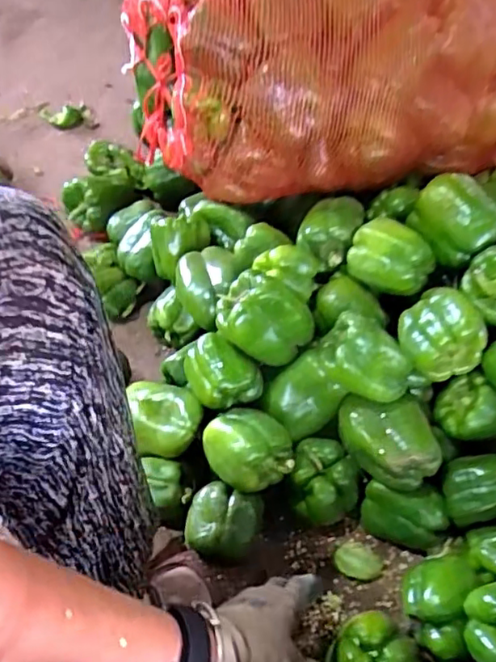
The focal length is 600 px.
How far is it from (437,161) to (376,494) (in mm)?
497

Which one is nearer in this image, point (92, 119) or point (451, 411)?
point (451, 411)

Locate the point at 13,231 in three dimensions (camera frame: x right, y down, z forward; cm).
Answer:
(-13.1, -5.5, 33.8)

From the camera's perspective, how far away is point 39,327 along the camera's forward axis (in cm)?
35.4

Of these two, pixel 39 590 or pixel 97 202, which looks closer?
pixel 39 590

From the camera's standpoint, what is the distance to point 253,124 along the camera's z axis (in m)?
0.71

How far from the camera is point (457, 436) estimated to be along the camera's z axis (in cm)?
65.8

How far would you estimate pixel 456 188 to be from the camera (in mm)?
680

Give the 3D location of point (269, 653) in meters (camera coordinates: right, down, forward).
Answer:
(0.015, 0.233, 0.419)

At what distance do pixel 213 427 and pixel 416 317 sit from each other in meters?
0.25

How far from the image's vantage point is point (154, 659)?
1.206 feet

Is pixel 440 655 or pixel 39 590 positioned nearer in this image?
pixel 39 590

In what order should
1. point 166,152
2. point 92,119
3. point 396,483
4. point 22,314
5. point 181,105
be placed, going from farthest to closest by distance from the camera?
point 92,119, point 166,152, point 181,105, point 396,483, point 22,314

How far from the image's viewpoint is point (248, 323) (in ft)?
2.05

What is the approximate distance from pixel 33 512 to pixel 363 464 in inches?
13.70

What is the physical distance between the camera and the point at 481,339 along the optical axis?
2.045 ft

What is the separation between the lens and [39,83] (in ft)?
4.40

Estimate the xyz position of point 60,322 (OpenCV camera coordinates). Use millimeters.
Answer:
(-114, -5, 364)

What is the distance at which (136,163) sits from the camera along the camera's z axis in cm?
98.2

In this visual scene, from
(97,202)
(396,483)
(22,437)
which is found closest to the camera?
(22,437)

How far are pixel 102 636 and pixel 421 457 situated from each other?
376mm

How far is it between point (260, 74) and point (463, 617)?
1.959 feet

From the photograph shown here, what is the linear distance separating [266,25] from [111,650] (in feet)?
2.09
